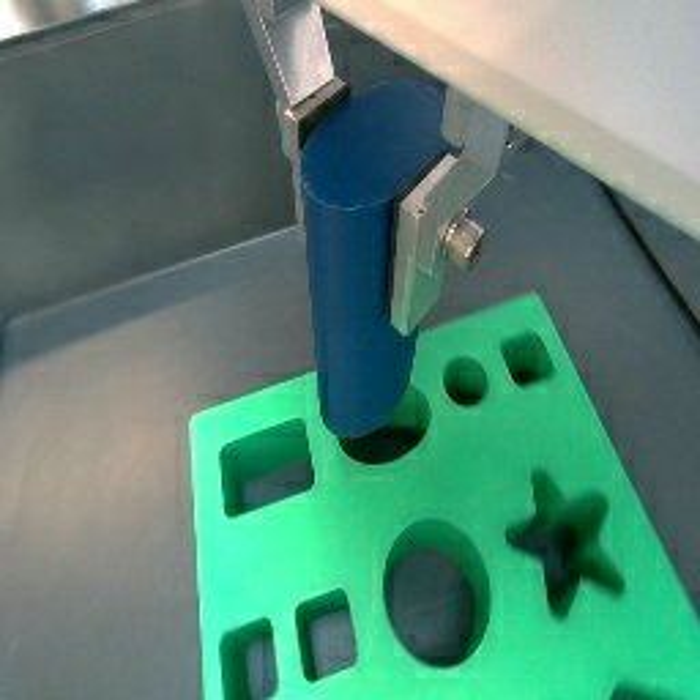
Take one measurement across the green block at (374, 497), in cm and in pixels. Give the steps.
Actual size ≈ 23.7 cm
Endpoints: (195, 497), (635, 497)
Size in pixels = 635 − 195 = 440 px
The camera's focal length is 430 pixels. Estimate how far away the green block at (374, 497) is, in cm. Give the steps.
Depth = focal length × actual size ÷ size in pixels = 430 × 23.7 ÷ 440 = 23.2 cm
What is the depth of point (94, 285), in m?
0.374
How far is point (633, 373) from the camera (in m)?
0.304
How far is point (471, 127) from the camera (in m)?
0.101
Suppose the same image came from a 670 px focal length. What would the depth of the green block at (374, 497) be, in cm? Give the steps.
Depth = focal length × actual size ÷ size in pixels = 670 × 23.7 ÷ 440 = 36.1 cm
